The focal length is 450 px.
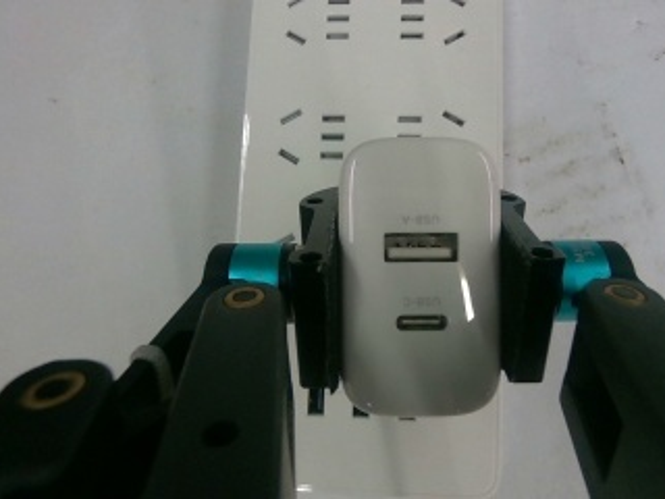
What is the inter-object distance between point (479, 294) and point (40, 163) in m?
0.191

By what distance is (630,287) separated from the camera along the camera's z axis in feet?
0.238

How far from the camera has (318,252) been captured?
0.280 feet

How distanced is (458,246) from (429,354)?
0.023 metres

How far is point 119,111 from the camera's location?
19.5 cm

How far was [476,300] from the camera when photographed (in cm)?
9.0

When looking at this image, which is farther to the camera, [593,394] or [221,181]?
[221,181]

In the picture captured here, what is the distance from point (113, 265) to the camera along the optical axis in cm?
18.8

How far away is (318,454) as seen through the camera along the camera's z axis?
5.48 inches

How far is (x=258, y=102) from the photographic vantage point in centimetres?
15.5

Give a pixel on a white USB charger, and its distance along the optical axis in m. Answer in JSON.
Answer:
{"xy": [420, 277], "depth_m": 0.091}

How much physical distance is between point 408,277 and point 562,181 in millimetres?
109

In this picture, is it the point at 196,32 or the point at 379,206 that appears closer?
the point at 379,206

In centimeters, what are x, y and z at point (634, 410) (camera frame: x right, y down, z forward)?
(3.9, 2.1, 5.4)

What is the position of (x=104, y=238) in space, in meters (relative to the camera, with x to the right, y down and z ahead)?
(-0.091, -0.005, 0.190)

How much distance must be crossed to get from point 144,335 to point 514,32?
190 millimetres

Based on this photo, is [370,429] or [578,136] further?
[578,136]

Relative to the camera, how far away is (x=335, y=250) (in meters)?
0.092

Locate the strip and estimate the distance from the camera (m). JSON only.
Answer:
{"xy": [375, 71], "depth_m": 0.150}
